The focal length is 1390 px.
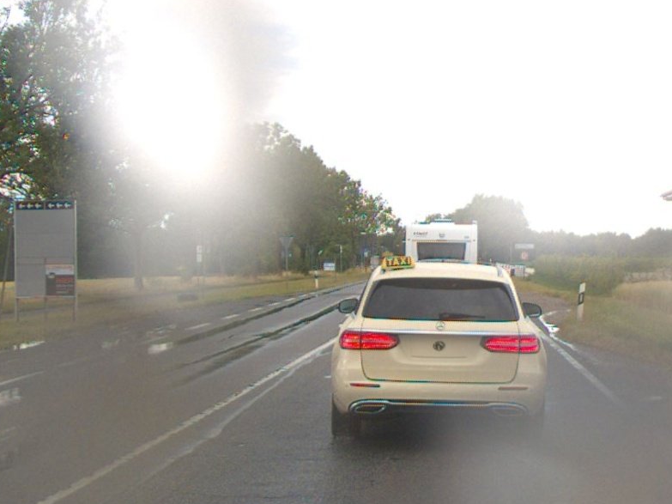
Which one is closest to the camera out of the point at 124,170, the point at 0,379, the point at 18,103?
the point at 0,379

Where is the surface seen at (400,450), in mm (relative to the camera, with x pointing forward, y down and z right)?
(10949, 1490, 513)

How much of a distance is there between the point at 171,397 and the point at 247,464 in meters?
5.72

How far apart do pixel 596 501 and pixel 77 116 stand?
154 feet

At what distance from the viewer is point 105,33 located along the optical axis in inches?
2057

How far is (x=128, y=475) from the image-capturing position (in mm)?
9798

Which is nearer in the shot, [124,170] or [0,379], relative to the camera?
[0,379]

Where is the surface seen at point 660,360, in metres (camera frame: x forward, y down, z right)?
(21.24, 1.61, 5.05)

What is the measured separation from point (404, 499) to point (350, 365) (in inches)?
92.0

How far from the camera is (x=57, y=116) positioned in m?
52.6

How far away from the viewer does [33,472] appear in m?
10.3

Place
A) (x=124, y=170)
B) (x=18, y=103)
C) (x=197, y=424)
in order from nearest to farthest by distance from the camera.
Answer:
(x=197, y=424), (x=18, y=103), (x=124, y=170)

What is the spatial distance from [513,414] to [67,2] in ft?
135

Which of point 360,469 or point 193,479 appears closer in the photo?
point 193,479

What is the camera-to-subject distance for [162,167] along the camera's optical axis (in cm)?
7655

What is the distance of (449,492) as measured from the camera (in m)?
9.16

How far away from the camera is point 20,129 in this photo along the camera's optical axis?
48203 millimetres

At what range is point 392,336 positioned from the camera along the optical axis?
35.8ft

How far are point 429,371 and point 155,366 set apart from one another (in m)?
10.6

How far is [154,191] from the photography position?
253 ft

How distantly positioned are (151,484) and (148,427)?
131 inches

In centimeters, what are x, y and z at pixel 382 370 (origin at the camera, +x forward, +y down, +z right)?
(1091, 89, 37)

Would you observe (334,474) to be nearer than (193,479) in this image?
No
